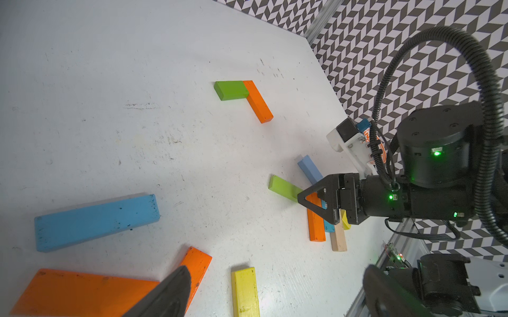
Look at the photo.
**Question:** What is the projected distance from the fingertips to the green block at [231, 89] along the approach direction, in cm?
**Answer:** approximately 30.8 cm

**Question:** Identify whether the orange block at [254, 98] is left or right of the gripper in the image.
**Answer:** left

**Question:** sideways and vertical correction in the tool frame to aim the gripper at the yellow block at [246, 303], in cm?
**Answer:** 2.9 cm to the left, 14.7 cm down

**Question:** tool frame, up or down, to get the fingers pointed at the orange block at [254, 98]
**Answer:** up

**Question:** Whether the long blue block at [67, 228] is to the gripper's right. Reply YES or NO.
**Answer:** NO

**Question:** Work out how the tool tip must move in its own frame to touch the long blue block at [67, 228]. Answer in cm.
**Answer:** 18.3 cm to the left, 2.9 cm down, 5.8 cm forward

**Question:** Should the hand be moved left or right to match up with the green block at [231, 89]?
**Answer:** left

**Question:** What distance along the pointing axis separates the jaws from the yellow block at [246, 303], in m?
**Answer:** approximately 0.062 m

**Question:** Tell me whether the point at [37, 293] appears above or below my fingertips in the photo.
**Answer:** below

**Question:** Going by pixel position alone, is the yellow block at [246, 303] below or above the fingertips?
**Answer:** below

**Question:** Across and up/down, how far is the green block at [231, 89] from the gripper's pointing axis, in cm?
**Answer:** 7.2 cm to the left, 6.2 cm up

